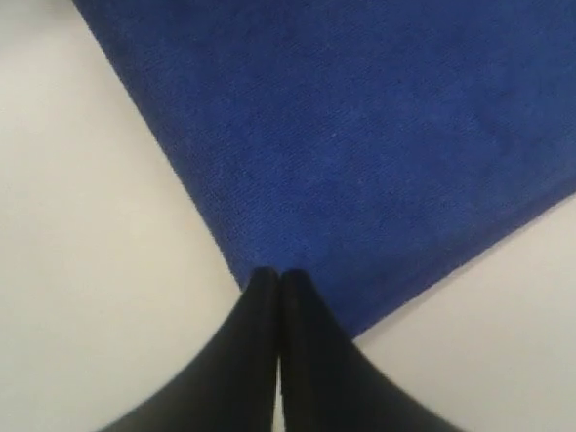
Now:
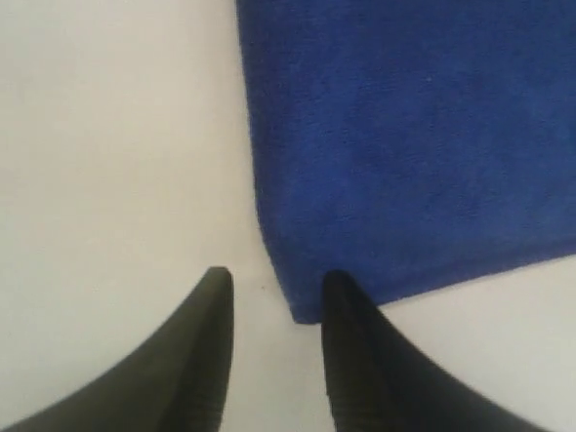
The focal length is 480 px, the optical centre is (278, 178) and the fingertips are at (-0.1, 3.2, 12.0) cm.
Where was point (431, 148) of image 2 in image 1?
[362, 185]
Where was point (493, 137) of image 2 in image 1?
[411, 154]
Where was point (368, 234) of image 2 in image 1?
[340, 272]
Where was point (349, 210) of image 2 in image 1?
[316, 259]
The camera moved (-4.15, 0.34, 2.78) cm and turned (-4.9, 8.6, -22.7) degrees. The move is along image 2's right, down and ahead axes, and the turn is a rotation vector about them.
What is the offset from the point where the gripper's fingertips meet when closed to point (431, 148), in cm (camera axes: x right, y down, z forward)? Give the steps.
In image 1: (362, 185)
Lens distortion: small
Without the rotation = (362, 185) rotated by (4.9, -8.6, 22.7) degrees = (290, 163)
Shift in x = 290 - 431 = -141 px
Pixels from centre = 290 - 278 = 12 px
Depth = (focal length * move right - pixels from centre * move ahead) / shift = (480 * (-4.15) - 12 * 2.78) / (-141) = (-1992 - 33.36) / (-141) = -2025.36 / (-141) = 14.4 cm
Right of the camera = (x - centre x) * depth / focal length = (431 - 278) * 14.4 / 480 = 4.6 cm
Down from the camera = (y - centre y) * depth / focal length = (148 - 178) * 14.4 / 480 = -0.9 cm
Offset = (right, down, depth) - fingertips = (4.6, -0.9, 14.4) - (-0.1, 3.2, 12.0) = (4.7, -4.1, 2.4) cm
Between the fingers? no
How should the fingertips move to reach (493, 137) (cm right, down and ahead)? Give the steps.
In image 1: (411, 154)
Lens distortion: small
Without the rotation = (411, 154) rotated by (4.9, -8.6, 22.7) degrees = (345, 153)
Shift in x = 345 - 493 = -148 px
Pixels from centre = 345 - 278 = 67 px
Depth = (focal length * move right - pixels from centre * move ahead) / shift = (480 * (-4.15) - 67 * 2.78) / (-148) = (-1992 - 186.26) / (-148) = -2178.26 / (-148) = 14.7 cm
Right of the camera = (x - centre x) * depth / focal length = (493 - 278) * 14.7 / 480 = 6.6 cm
Down from the camera = (y - centre y) * depth / focal length = (137 - 178) * 14.7 / 480 = -1.3 cm
Offset = (right, down, depth) - fingertips = (6.6, -1.3, 14.7) - (-0.1, 3.2, 12.0) = (6.7, -4.5, 2.7) cm
Between the fingers? no
